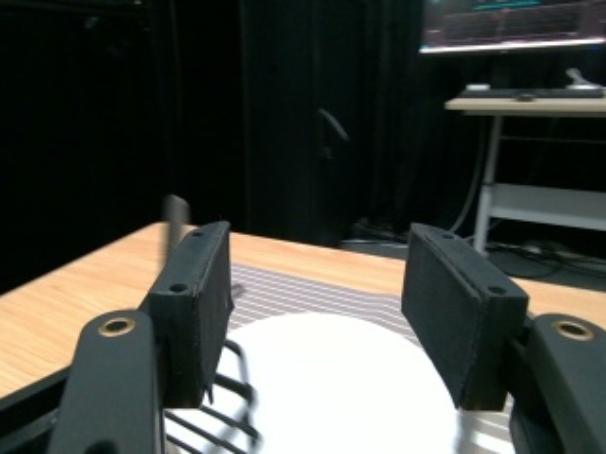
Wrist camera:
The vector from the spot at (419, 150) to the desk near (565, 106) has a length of 81cm.
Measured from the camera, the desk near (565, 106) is 120cm away.
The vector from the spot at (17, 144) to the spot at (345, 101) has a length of 124cm.
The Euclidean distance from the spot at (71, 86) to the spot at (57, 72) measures 5cm.
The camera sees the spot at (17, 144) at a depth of 109cm.
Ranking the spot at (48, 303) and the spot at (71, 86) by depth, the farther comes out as the spot at (71, 86).
